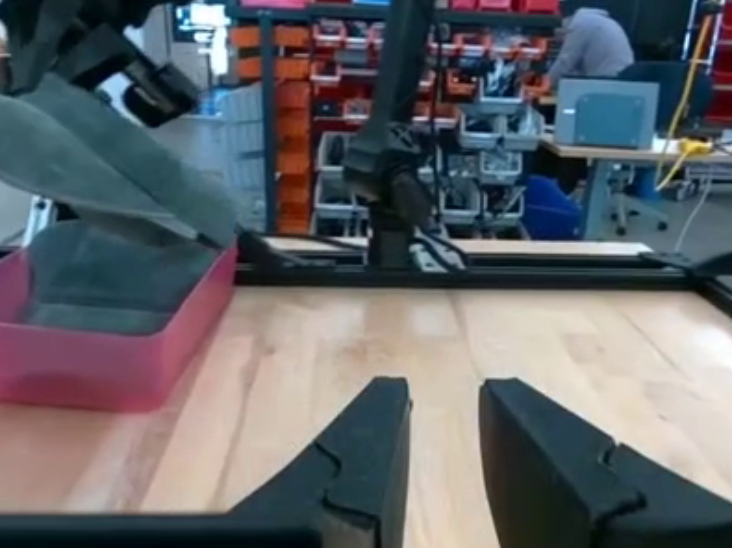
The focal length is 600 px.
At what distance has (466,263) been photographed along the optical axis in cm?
69.2

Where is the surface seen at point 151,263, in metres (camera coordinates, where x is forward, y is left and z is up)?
(0.531, 0.188, 0.009)

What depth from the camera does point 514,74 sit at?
2129 mm

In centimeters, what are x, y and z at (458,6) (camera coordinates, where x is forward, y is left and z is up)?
(205.7, -32.0, 91.7)

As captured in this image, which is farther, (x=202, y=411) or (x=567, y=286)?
(x=567, y=286)

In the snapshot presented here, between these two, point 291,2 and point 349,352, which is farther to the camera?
point 291,2

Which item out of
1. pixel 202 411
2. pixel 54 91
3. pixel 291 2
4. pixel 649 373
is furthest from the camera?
pixel 291 2

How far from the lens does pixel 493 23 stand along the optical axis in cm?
206.4

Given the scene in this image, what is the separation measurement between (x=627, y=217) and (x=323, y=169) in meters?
2.037

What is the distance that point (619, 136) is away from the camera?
217.1 cm

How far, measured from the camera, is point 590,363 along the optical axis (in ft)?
1.746

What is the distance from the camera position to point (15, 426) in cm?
43.4

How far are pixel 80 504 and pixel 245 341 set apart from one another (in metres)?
0.223

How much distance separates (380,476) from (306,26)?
267.5cm

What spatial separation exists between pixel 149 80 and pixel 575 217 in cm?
249.4

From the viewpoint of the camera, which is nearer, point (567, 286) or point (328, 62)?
point (567, 286)

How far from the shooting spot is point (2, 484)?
376 millimetres

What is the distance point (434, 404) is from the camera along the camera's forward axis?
46.9cm

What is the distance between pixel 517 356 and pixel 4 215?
3548mm

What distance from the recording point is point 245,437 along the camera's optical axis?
42.6 centimetres

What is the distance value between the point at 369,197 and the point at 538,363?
0.263 metres

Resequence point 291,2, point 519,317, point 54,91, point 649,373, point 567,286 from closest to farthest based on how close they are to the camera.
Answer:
point 54,91 → point 649,373 → point 519,317 → point 567,286 → point 291,2

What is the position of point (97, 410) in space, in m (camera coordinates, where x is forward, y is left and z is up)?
(0.455, 0.203, -0.103)
